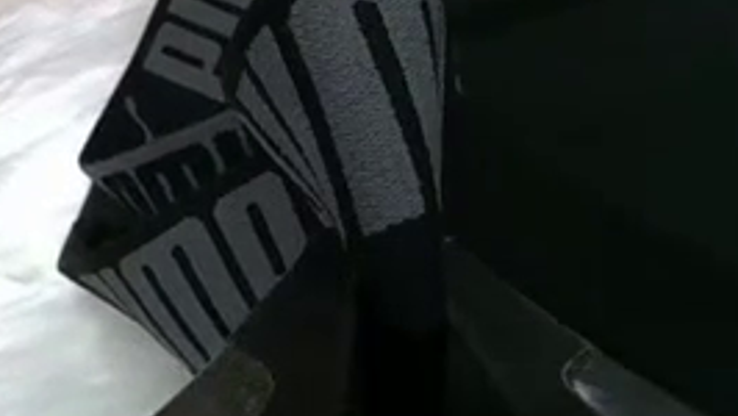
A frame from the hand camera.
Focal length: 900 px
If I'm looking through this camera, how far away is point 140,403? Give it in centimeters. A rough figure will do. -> 24 cm
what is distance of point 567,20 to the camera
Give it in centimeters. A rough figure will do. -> 28 cm
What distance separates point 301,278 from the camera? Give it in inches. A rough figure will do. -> 4 in
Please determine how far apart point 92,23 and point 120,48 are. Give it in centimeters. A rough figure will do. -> 1 cm
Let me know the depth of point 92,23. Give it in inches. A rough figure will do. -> 10 in
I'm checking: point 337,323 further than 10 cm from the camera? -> No
